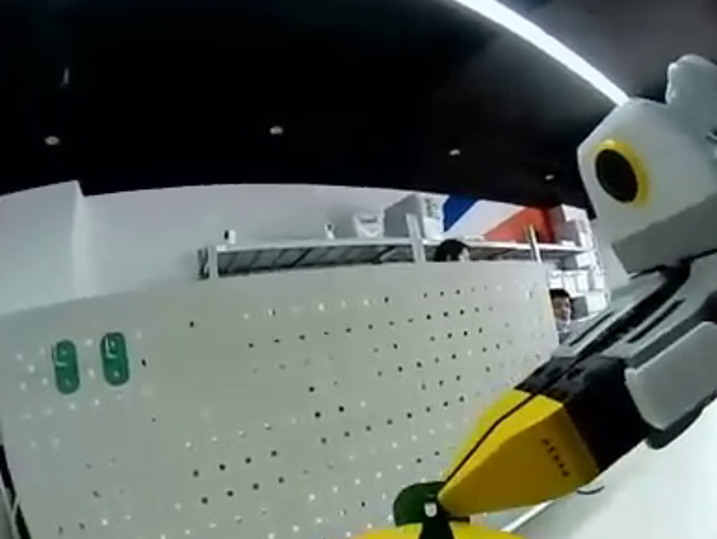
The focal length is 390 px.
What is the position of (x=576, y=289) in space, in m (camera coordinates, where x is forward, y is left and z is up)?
(3.996, -2.472, -0.159)

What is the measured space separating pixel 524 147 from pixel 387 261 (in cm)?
187.9

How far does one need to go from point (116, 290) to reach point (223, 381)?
2734 mm

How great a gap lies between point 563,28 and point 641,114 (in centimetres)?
294.3

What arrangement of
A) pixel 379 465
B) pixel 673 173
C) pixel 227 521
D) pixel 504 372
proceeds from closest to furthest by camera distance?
pixel 673 173 < pixel 227 521 < pixel 379 465 < pixel 504 372

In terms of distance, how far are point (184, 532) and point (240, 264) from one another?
247.7 cm

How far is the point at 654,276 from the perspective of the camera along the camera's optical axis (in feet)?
0.430

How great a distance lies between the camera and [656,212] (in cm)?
11.3

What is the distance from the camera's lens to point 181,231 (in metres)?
2.818

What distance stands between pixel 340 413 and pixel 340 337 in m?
0.076

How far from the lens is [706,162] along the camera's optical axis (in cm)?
8.6

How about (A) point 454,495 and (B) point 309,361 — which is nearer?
(A) point 454,495

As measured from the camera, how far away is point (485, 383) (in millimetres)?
455

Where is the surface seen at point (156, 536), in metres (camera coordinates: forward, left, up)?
(0.256, 0.194, -0.218)

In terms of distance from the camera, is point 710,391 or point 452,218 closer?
point 710,391

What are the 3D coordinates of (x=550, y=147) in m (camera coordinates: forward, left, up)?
(3.692, -1.957, 1.374)

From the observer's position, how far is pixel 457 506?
10.0 centimetres

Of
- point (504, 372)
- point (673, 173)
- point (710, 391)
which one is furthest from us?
point (504, 372)

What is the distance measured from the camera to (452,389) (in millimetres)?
430

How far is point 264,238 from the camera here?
3.091 metres

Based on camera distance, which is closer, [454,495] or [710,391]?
[710,391]

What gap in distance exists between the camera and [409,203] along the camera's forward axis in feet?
10.320

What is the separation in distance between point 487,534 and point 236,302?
313 mm
